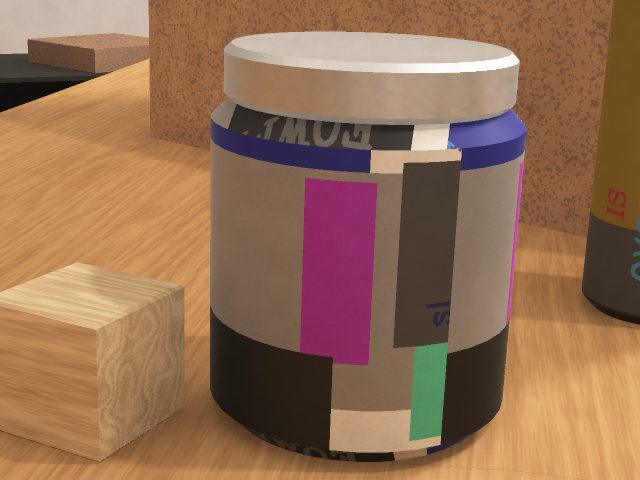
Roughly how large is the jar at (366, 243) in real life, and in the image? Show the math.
Physical size ~ 12.4 cm
Edges: (362, 461), (370, 32)
Size in pixels = sqrt((370 - 362)**2 + (461 - 32)**2) = 429 px
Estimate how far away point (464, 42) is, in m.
0.303
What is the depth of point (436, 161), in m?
0.254
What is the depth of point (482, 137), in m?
0.262
